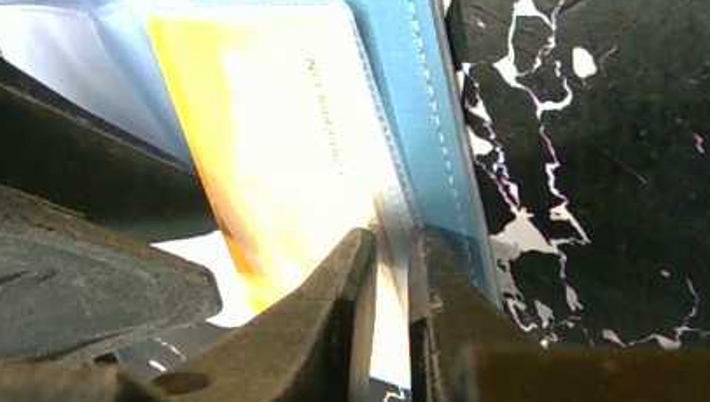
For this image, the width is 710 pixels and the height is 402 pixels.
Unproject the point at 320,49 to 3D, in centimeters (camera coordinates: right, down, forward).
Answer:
(-0.6, -2.7, 13.6)

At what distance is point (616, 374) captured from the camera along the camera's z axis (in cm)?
3.3

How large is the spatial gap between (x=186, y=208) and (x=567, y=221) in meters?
0.103

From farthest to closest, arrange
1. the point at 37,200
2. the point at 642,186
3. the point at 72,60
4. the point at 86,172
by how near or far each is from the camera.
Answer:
the point at 72,60 → the point at 86,172 → the point at 37,200 → the point at 642,186

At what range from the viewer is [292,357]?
0.084 meters

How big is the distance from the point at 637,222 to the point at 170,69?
0.106 m

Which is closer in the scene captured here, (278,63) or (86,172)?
(278,63)

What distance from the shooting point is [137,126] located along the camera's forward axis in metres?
0.198

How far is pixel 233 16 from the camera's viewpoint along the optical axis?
5.83 inches

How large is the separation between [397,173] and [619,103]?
0.149ft

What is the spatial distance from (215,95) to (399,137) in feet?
0.157

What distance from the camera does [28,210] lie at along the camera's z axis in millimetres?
154

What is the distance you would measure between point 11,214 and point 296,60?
6.2 centimetres

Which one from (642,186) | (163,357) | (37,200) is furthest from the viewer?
(163,357)

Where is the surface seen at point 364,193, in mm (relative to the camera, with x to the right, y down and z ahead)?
(2, -2, 149)

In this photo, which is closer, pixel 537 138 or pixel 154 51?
pixel 537 138

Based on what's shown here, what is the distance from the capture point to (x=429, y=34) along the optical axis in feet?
0.397

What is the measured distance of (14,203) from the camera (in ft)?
0.502

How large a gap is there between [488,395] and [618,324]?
10.6 cm

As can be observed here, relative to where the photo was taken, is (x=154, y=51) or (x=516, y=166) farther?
(x=154, y=51)

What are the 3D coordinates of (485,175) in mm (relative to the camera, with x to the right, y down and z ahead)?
(24, -5, 135)

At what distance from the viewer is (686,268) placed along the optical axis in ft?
0.380

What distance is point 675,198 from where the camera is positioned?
111 millimetres
